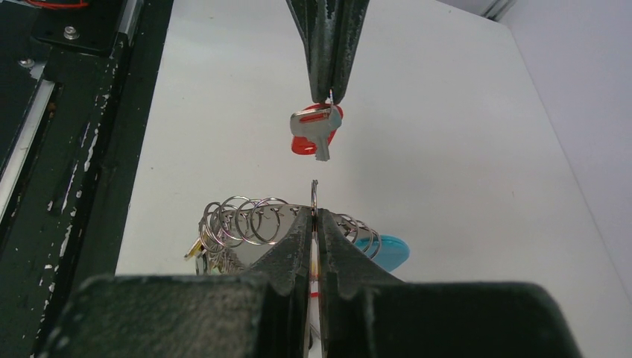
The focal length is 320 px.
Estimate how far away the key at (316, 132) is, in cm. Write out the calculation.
True span ≈ 1.9 cm
Edges: (292, 132), (332, 132)
Apparent span = 332 - 292 = 40 px
Depth = focal length × true span / apparent span = 320 × 1.9 / 40 = 15.2 cm
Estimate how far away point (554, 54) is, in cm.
63.2
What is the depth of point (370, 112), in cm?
46.3
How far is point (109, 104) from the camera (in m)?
0.337
